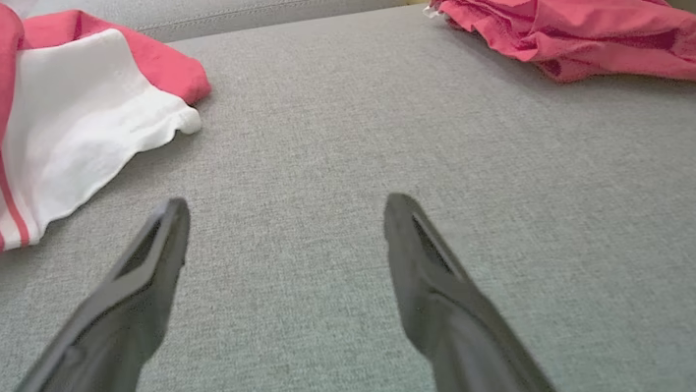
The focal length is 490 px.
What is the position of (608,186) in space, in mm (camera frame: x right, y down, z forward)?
(120, -5, 243)

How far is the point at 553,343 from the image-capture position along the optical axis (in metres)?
0.184

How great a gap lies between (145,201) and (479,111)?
190mm

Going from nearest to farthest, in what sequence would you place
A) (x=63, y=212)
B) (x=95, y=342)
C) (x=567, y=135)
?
(x=95, y=342) < (x=63, y=212) < (x=567, y=135)

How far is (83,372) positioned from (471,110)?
26.0 cm

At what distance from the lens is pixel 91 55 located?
248 mm

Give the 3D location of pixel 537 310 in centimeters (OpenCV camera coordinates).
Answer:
(6.9, 4.2, 19.3)

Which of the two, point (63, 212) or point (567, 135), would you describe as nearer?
point (63, 212)

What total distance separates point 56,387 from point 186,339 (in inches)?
4.74

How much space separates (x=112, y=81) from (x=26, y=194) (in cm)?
8.0

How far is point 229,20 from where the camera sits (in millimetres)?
593

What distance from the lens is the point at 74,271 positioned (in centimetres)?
19.6

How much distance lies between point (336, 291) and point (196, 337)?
0.185 ft

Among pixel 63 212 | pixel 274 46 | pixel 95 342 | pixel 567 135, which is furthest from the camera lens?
pixel 274 46

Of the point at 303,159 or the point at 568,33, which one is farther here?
the point at 568,33

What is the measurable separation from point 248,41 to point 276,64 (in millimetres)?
67

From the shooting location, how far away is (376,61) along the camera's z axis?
0.345 m

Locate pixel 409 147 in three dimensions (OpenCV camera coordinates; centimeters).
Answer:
(3.2, -2.6, 26.1)

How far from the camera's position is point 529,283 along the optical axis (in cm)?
20.1

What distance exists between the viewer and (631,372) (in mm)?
178

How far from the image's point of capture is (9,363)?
0.166m

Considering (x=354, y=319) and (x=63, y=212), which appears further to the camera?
(x=63, y=212)

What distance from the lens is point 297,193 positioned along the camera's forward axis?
0.233 metres
